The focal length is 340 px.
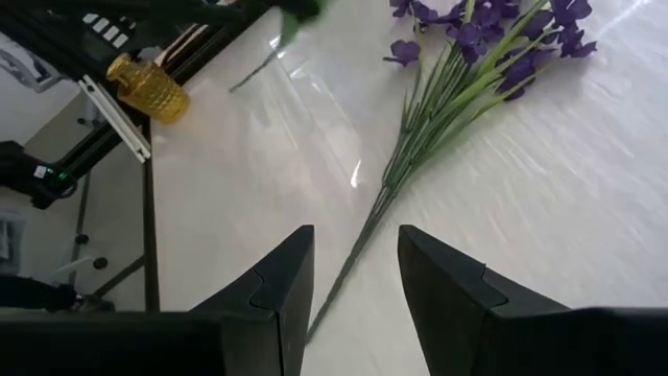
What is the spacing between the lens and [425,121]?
277 millimetres

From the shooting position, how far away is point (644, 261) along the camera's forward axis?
0.582ft

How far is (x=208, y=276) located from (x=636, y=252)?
330 mm

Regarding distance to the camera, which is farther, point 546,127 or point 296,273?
point 546,127

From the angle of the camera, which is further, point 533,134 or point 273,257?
point 533,134

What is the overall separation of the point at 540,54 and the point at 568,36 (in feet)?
0.067

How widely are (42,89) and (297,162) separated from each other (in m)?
4.231

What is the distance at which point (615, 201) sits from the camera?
196 millimetres

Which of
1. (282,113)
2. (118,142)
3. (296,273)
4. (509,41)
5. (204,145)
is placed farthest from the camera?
(118,142)

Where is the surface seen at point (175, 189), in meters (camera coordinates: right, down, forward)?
(-0.203, 0.006, 0.440)

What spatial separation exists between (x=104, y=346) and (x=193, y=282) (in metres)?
0.339

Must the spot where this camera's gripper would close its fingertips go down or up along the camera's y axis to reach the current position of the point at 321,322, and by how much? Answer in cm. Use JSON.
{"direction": "down", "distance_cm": 8.4}

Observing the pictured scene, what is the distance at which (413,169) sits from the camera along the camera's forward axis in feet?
0.877

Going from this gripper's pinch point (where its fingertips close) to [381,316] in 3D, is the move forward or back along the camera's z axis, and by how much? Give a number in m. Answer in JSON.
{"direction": "forward", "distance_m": 0.123}

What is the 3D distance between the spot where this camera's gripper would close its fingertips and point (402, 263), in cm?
1.4

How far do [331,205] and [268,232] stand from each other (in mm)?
69

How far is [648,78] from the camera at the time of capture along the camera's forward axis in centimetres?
21.7

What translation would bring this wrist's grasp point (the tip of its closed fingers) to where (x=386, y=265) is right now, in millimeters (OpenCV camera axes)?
(29, 40, 139)

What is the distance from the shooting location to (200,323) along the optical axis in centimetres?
3.4

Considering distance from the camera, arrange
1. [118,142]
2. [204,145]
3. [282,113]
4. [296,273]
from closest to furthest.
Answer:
1. [296,273]
2. [282,113]
3. [204,145]
4. [118,142]

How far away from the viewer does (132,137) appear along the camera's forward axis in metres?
0.526

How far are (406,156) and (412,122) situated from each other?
3.7cm

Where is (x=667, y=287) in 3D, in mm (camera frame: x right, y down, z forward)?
(168, 52, 169)

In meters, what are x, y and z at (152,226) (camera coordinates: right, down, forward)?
(-0.226, 0.052, 0.427)

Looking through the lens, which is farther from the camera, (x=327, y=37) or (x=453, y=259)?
(x=327, y=37)

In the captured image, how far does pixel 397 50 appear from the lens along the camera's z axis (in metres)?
0.319

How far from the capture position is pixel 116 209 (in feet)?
7.561
